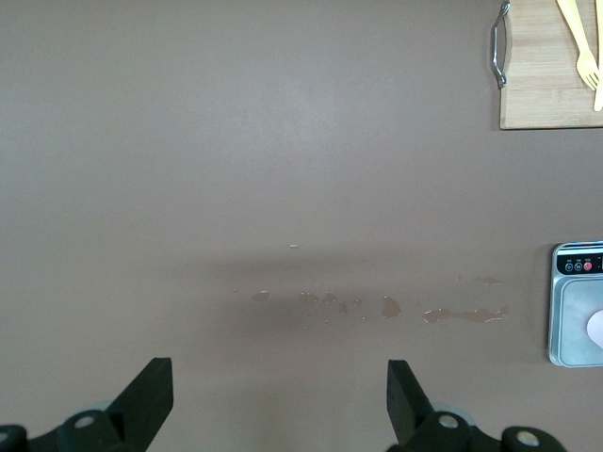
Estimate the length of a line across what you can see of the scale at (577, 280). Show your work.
Real size ≈ 19.5 cm
Edge pixels: (576, 242), (576, 366)
Size in pixels = 366 − 242 = 124 px
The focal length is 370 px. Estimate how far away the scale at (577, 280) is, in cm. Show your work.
Depth = focal length × real size ÷ size in pixels = 370 × 19.5 ÷ 124 = 58.2 cm
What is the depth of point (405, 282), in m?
0.581
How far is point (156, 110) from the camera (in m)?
0.540
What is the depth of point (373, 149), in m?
0.552
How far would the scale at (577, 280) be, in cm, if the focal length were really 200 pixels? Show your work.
Depth = focal length × real size ÷ size in pixels = 200 × 19.5 ÷ 124 = 31.5 cm
